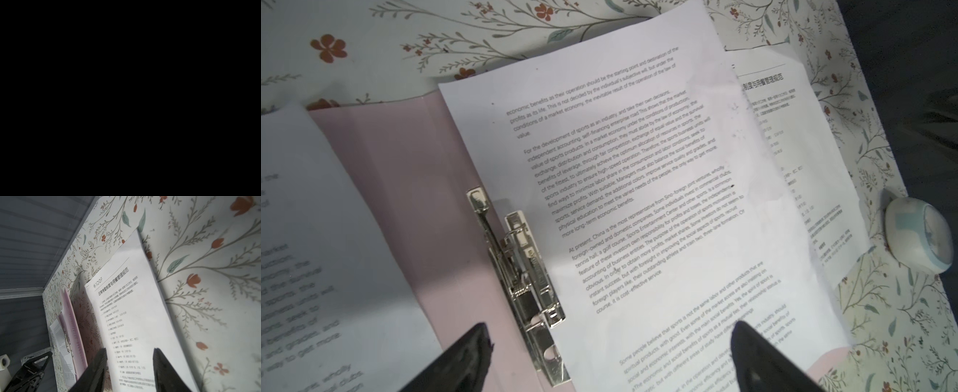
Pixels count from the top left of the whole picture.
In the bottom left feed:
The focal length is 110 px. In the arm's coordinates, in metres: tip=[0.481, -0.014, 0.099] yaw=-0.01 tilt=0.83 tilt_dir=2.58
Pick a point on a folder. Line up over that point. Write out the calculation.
Folder: at (73, 318)
Where the gripper would land: (169, 325)
Error right in the image ≈ -0.224 m
Error up in the image ≈ -0.023 m (measured in the arm's xy plane; from this camera angle, the point appears above the landing spot)
Image right, in the arm's axes = (cos(yaw), sin(yaw)) = (cos(-0.01), sin(-0.01)) = (1.000, -0.010)
Image up, in the arm's axes = (-sin(yaw), cos(yaw)) = (0.010, 1.000)
Move = error right * image right + error up * image up = -0.224 * (1.000, -0.010) + (-0.023) * (0.010, 1.000) = (-0.224, -0.021) m
New position = tip + move = (0.481, -0.014) + (-0.224, -0.021) = (0.257, -0.035) m
Distance to move = sqrt((-0.224)^2 + (-0.021)^2) = 0.225 m
Lined up before moving (within 0.02 m)? 0.225 >= 0.02, so no
